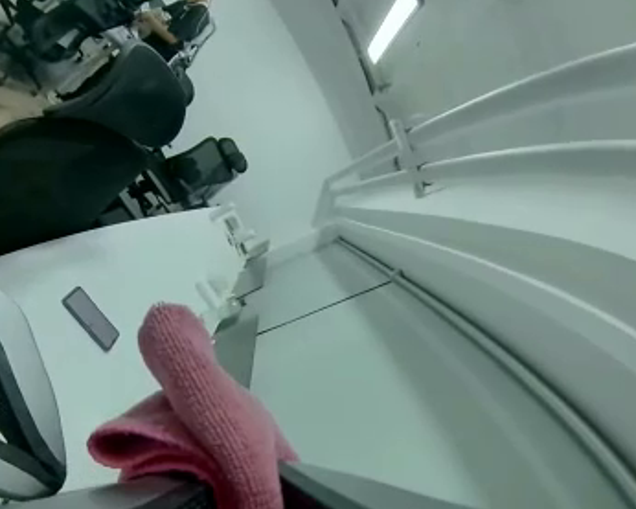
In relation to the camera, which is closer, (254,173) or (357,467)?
(357,467)

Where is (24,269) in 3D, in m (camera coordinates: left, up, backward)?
(0.586, 0.011, -0.377)

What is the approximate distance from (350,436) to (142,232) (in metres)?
1.058

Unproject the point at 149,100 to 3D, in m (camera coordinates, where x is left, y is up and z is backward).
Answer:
(0.307, 0.326, -0.476)

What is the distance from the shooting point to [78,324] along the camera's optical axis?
1.513 ft

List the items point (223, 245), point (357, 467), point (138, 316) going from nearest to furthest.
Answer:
1. point (357, 467)
2. point (138, 316)
3. point (223, 245)

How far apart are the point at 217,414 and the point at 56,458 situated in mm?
86

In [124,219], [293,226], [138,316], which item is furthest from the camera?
[293,226]

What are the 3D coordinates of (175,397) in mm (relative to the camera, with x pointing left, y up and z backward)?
(43, -44, -70)

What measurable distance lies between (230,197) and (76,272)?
3.246m

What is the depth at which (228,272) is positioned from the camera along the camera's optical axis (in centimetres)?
193.9

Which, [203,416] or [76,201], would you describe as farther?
[76,201]

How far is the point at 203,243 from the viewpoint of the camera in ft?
5.514

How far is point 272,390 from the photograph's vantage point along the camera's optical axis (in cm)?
106.6

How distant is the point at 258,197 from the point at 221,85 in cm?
156.8

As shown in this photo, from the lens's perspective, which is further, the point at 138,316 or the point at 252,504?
the point at 138,316

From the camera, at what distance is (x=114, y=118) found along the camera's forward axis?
17.96 inches

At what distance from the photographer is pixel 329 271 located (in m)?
2.481

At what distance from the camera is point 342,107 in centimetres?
397.4

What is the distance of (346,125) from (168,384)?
173.30 inches

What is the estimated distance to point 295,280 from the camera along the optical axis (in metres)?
2.590

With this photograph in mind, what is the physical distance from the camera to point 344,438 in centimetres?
71.5

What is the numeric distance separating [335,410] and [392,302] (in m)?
0.773
